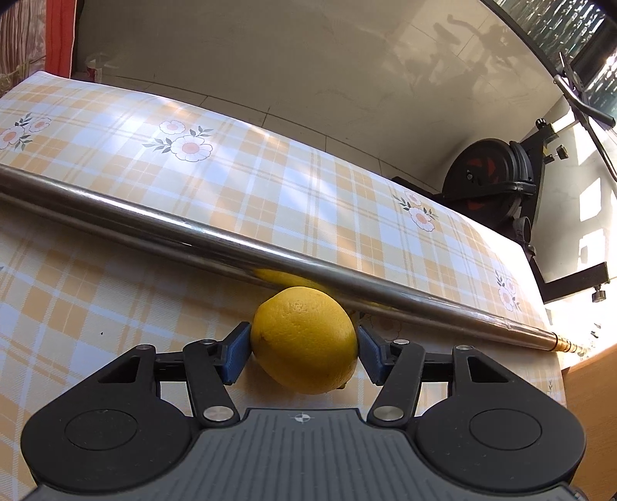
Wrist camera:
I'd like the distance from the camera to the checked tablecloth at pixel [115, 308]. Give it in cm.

around 14.5 centimetres

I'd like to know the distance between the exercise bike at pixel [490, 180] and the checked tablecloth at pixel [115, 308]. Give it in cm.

around 125.0 centimetres

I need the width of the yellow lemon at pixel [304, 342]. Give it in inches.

around 2.0 inches

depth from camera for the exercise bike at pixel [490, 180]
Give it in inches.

around 38.0 inches

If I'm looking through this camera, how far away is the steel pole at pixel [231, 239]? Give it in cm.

around 17.0 centimetres

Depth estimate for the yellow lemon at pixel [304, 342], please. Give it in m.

around 0.124 metres

